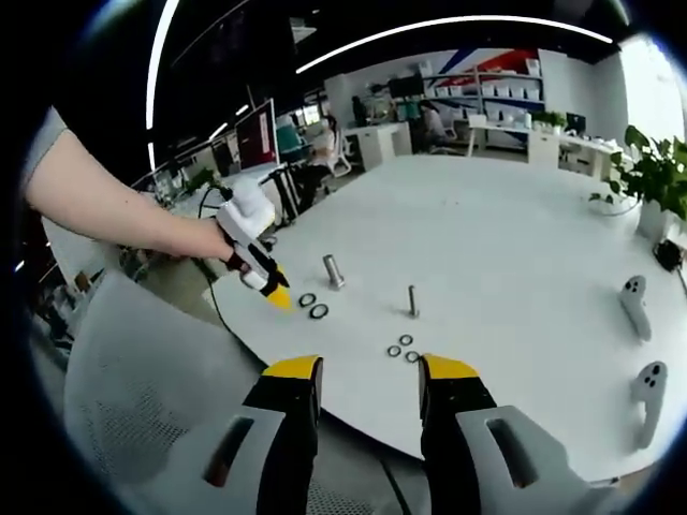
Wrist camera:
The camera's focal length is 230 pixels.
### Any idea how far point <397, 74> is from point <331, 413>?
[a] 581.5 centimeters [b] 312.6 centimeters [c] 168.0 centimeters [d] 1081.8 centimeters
[a]

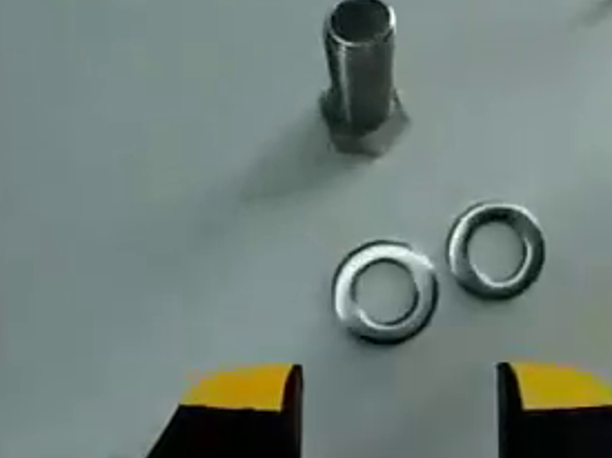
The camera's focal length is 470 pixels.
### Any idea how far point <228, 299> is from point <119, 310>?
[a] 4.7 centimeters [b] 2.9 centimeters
[a]

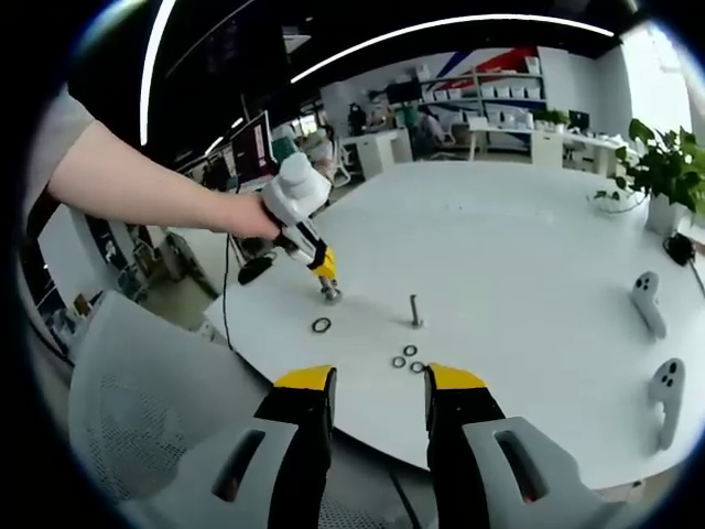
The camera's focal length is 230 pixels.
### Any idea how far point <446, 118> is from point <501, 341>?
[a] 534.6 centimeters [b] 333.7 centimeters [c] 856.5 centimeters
[a]

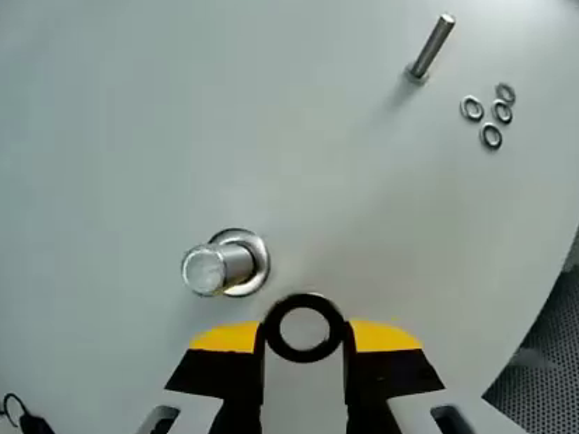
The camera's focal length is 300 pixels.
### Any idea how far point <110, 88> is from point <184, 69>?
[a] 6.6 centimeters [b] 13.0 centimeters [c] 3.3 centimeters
[a]

